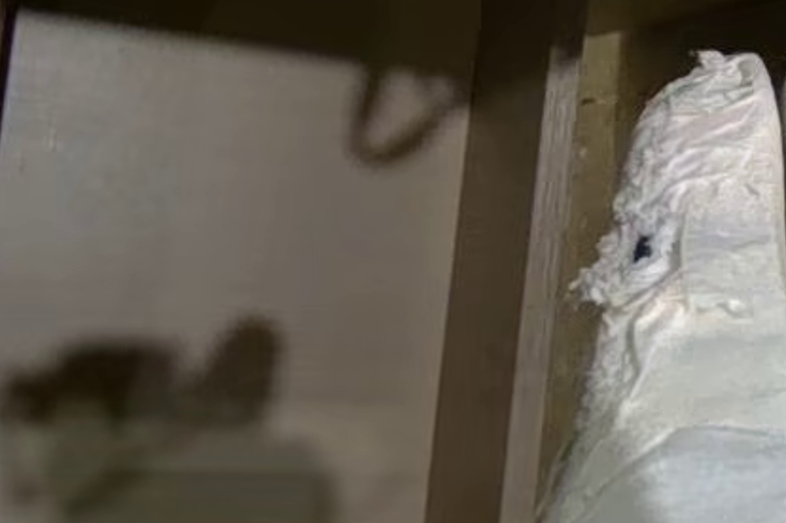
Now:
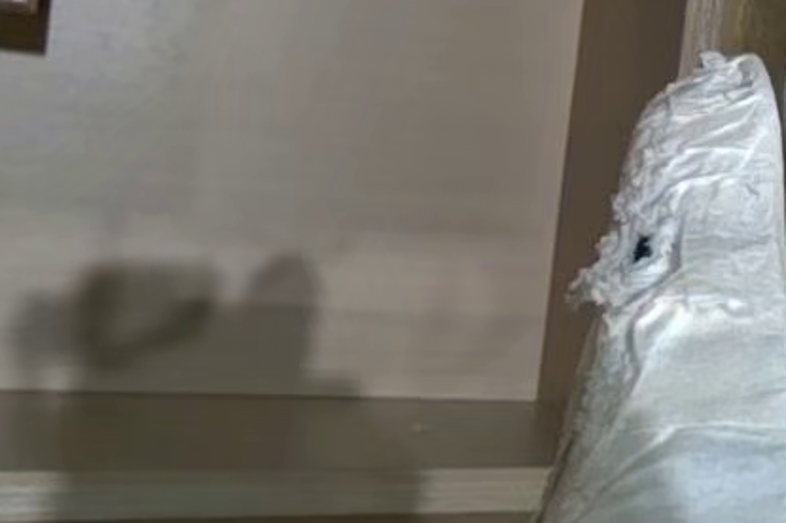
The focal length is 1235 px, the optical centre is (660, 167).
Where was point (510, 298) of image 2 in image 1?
[398, 453]
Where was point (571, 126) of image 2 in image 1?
[450, 300]
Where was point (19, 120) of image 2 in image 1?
out of view
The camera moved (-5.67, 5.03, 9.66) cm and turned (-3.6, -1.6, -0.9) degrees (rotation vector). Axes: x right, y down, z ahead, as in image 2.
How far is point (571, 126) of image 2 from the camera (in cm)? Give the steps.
Match in image 1: (450, 300)
Lens distortion: small
Without the rotation = (450, 300) rotated by (3.6, 1.6, 0.9) degrees = (485, 219)
Disparity in y = 219 - 126 = 93 px
Pixels from centre = 219 - 167 = 52 px
Depth = (focal length * move down - pixels from centre * move ahead) / disparity = (1235 * 5.03 - 52 * 9.66) / 93 = (6212.05 - 502.32) / 93 = 5709.73 / 93 = 61.4 cm
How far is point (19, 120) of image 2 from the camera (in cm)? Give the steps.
Match in image 1: out of view, so can't triangulate
Estimated depth ≈ 50.9 cm
